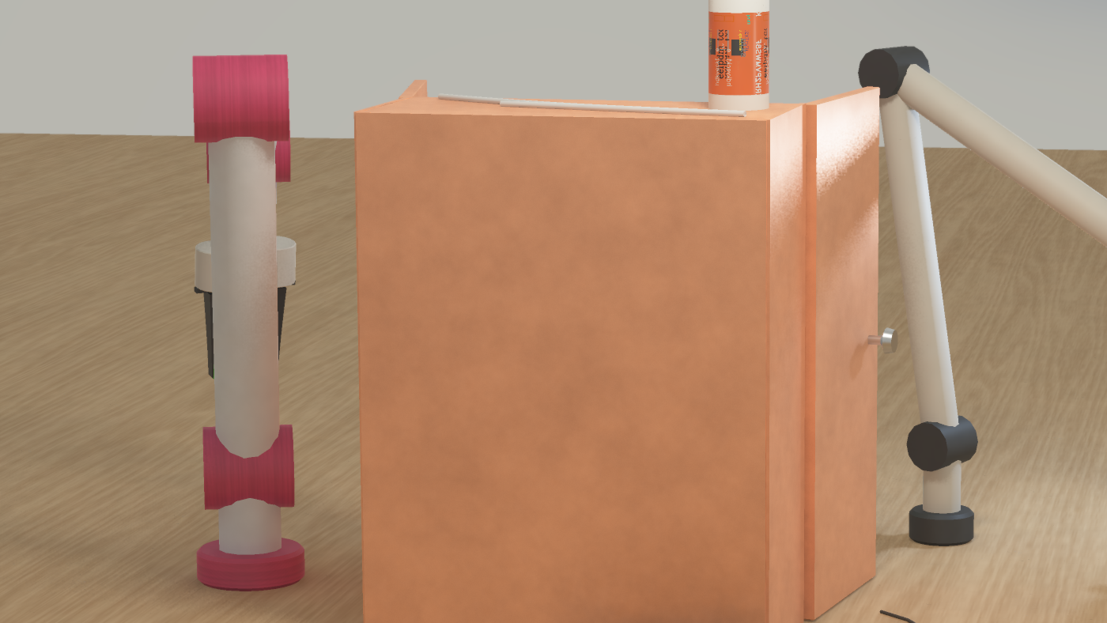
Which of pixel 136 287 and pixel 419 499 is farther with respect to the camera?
pixel 136 287

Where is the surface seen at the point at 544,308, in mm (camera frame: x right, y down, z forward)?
(-9, -3, 3054)

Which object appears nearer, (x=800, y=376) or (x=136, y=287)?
(x=800, y=376)

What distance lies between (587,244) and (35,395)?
165.7cm

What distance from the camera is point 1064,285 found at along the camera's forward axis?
17.806ft

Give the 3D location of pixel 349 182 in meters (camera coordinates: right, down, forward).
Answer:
(-0.454, -0.287, 7.017)

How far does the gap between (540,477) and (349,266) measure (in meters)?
2.677

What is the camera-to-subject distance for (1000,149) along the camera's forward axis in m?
3.425

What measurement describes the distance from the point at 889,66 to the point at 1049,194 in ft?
0.789

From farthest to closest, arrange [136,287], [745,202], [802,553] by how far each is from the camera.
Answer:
[136,287], [802,553], [745,202]

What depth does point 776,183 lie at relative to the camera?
300.6 cm

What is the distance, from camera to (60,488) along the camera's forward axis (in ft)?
12.710

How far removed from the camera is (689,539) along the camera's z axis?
10.004 ft

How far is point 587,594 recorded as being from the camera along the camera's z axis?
3.087 m

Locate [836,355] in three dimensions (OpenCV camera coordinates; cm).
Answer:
(29.0, 4.5, 322.7)

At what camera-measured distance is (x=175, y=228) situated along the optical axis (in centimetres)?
627.3

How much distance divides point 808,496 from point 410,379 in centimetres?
42.5

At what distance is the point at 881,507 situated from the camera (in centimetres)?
372.7

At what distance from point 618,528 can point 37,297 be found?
251.9 centimetres

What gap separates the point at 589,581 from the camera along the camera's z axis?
308.4 centimetres

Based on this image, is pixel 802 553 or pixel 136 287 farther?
pixel 136 287

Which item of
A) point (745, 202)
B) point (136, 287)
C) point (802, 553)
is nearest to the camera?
point (745, 202)

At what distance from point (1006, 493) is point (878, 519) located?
21.2cm
